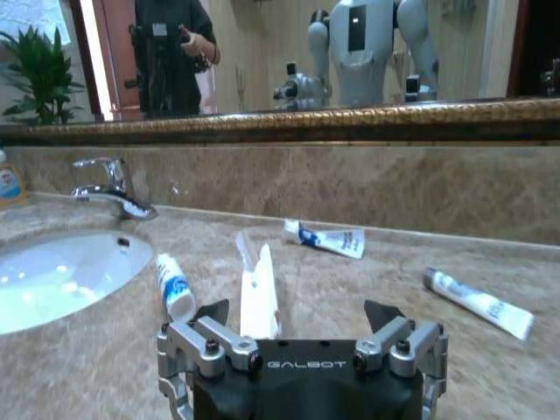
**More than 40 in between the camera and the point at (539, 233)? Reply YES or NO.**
NO

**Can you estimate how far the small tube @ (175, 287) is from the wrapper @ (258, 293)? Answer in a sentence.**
distance from the wrapper @ (258, 293) to the small tube @ (175, 287) is roughly 4.3 in

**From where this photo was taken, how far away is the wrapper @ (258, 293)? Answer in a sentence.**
In this image, the depth of the wrapper @ (258, 293) is roughly 14.4 in.

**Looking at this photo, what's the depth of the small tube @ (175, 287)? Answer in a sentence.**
The small tube @ (175, 287) lies at roughly 14.7 in from the camera.

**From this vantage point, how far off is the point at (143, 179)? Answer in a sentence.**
The z-distance from the camera to the point at (143, 179) is 29.4 in.

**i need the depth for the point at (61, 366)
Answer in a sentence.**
In camera coordinates, the point at (61, 366) has a depth of 13.0 in.

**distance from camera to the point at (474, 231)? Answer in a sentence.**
Along the camera's viewing axis, the point at (474, 231) is 18.8 in out.

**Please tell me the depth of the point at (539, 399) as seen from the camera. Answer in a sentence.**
The point at (539, 399) lies at roughly 10.1 in from the camera.

